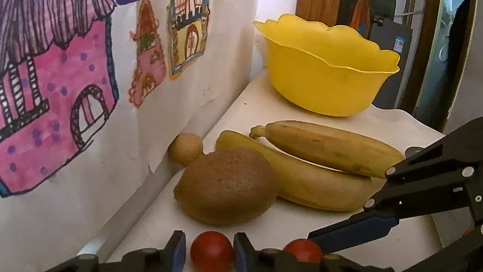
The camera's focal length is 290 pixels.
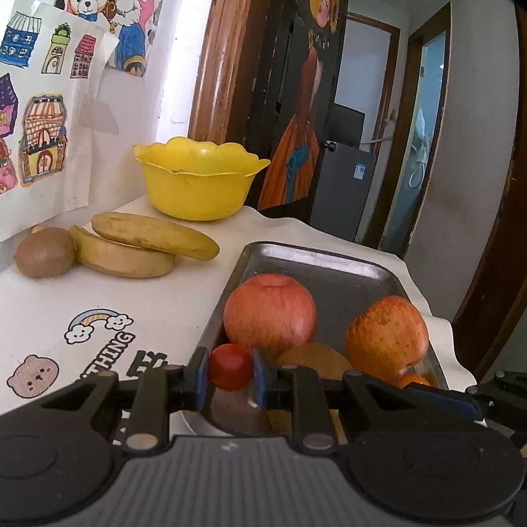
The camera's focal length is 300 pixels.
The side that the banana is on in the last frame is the left.
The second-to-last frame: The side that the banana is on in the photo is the right.
